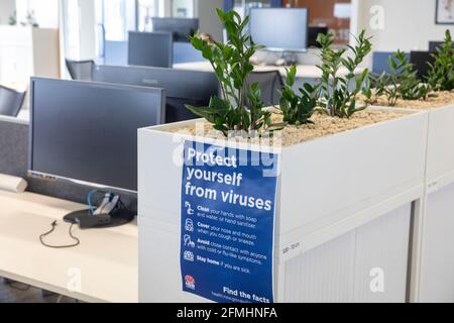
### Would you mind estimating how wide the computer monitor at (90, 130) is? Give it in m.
0.51 metres

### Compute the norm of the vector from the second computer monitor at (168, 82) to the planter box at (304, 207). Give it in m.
1.51 metres

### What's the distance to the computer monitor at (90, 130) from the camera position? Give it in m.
3.91 metres

